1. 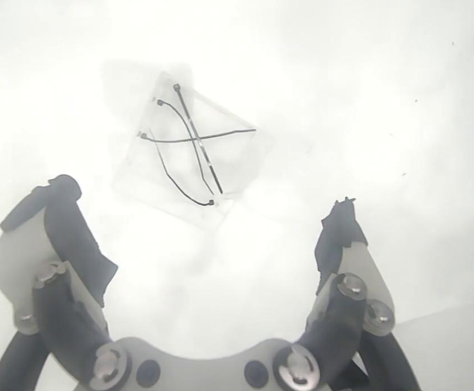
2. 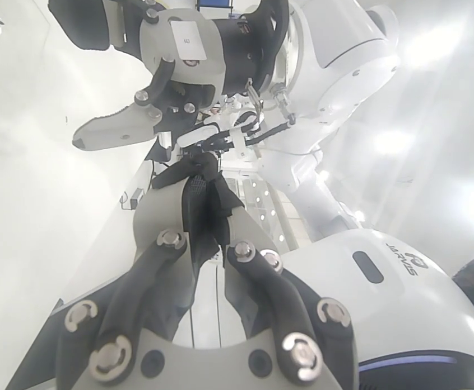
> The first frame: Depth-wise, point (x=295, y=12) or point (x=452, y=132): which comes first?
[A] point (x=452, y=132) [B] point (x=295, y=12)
[B]
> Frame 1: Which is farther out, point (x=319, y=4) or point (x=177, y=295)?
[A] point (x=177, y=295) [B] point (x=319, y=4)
[A]
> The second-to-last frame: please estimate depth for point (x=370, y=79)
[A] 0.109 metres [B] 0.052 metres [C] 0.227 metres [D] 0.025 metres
[C]
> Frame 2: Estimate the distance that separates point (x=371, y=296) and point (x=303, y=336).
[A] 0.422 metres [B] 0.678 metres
[A]
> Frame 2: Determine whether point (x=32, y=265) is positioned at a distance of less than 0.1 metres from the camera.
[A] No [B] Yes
[A]
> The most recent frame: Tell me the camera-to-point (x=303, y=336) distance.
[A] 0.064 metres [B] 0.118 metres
[A]
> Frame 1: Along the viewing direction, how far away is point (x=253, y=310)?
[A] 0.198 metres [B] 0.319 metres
[B]
